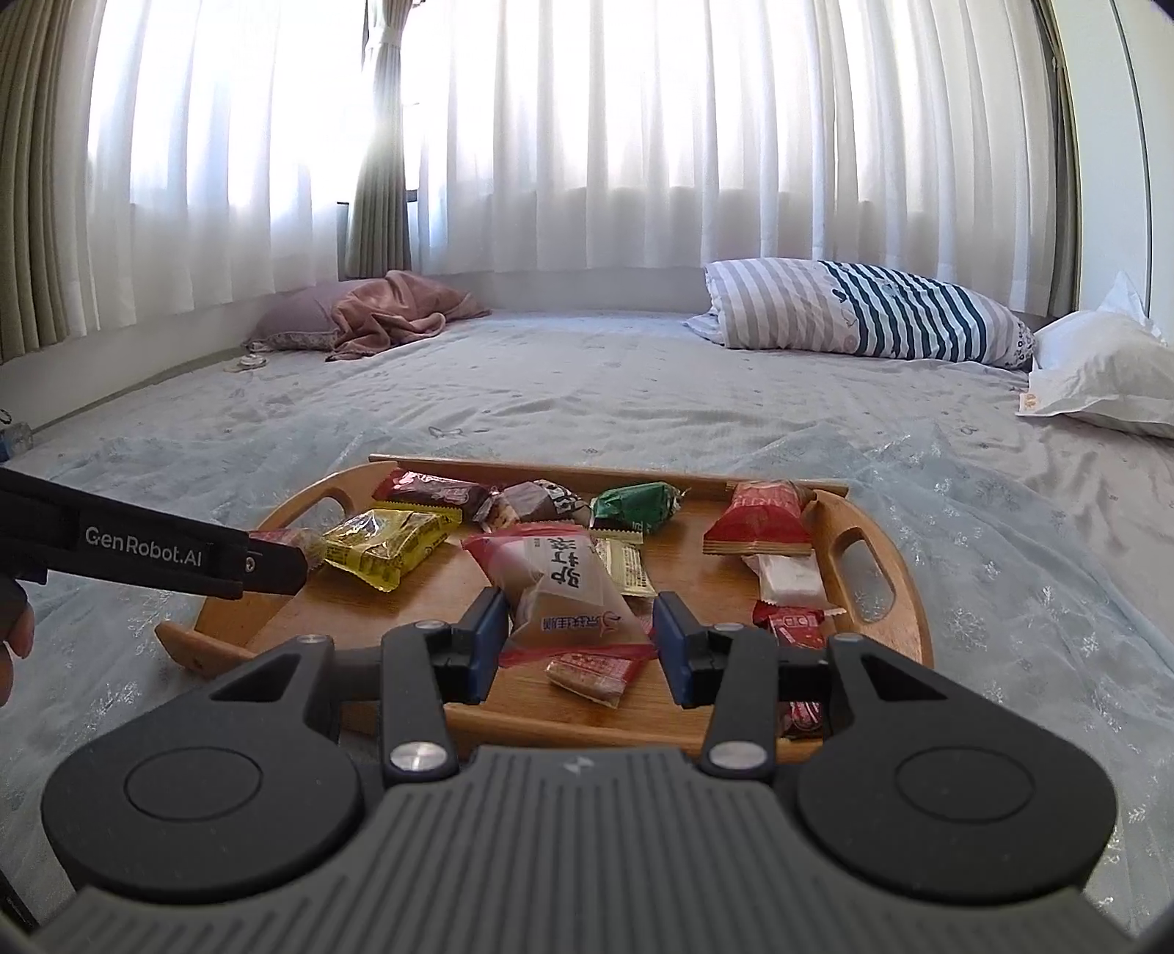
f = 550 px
**Question:** Judging by depth from the camera, is the green packet at pixel 642,508 farther or closer than the wooden tray at pixel 210,647?
**Answer:** farther

**Question:** Does the green packet at pixel 642,508 measure over 6 cm across? (Y/N)
**Answer:** N

**Question:** In this image, would the wooden tray at pixel 210,647 be right or left of the green packet at pixel 642,508?
**Answer:** left

**Question:** If the wooden tray at pixel 210,647 is the reference, is the yellow packet at pixel 376,544 closer to the camera or farther away?
**Answer:** farther

**Question:** Where is the yellow packet at pixel 376,544 relative to the green packet at pixel 642,508 in the image, left or right?
**Answer:** left

